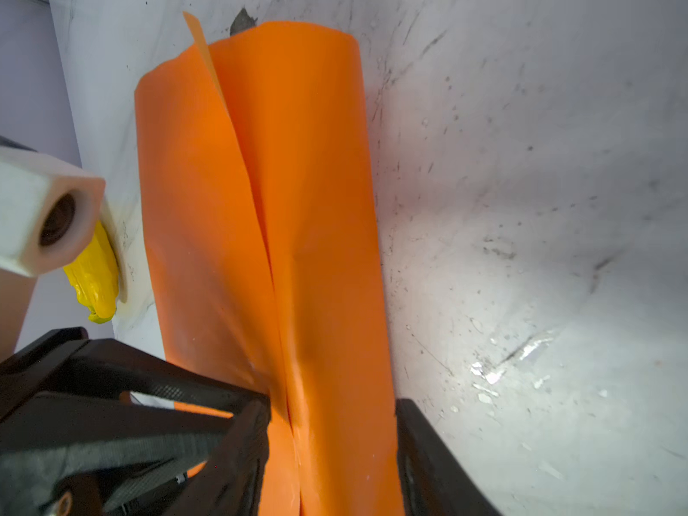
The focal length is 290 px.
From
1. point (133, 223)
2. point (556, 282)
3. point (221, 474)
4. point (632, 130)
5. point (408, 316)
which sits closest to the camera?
point (221, 474)

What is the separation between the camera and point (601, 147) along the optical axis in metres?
0.111

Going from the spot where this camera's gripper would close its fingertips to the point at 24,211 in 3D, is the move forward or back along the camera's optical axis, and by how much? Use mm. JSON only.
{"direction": "back", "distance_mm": 19}

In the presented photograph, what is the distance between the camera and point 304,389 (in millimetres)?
120

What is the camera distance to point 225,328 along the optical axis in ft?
0.447

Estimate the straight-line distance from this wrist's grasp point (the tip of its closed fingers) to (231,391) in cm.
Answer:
5.0

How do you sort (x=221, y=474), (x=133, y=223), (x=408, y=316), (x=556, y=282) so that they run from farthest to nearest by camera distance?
(x=133, y=223)
(x=408, y=316)
(x=556, y=282)
(x=221, y=474)

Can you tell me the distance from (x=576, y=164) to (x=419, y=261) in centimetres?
7.4

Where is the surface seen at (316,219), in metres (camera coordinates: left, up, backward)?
(0.012, 0.015, -0.118)

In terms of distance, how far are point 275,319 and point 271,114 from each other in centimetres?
7.7

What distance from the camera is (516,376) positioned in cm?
14.2

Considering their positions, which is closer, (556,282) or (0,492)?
(0,492)

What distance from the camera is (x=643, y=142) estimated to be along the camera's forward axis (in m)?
0.105

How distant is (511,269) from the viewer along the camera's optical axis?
0.442 feet

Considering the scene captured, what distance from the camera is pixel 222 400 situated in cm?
12.2

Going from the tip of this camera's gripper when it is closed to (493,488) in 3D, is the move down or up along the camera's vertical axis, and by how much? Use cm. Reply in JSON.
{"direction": "down", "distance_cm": 6.3}

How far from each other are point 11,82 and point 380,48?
700 mm

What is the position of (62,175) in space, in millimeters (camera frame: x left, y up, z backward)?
(87, 24, -83)

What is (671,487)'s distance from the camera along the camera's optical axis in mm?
118

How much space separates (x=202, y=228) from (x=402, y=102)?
0.378ft

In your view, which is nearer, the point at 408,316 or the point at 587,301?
the point at 587,301

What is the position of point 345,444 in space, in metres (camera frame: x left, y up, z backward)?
(0.000, -0.076, -0.129)

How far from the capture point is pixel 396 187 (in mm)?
159

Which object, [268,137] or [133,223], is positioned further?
[133,223]

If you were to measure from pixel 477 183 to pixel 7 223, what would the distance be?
0.168 metres

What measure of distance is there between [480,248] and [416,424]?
0.285 feet

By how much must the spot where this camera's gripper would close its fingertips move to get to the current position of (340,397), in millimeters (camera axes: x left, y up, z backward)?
(-5, -9, -32)
